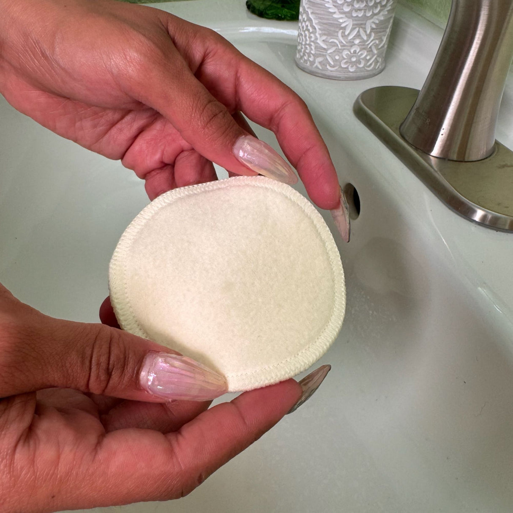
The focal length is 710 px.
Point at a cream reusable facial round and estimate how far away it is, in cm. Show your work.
Pixel: (232, 279)
Opposite edges: (117, 246), (343, 309)
Size in the image = √((343 − 117)² + (309 − 246)²) = 235 px
Physical size ≈ 7.8 cm
Distance = focal length × physical size / size in the image = 710 × 7.8 / 235 = 23.6 cm
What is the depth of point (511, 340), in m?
0.228
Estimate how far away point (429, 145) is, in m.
0.290
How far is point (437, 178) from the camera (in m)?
0.277
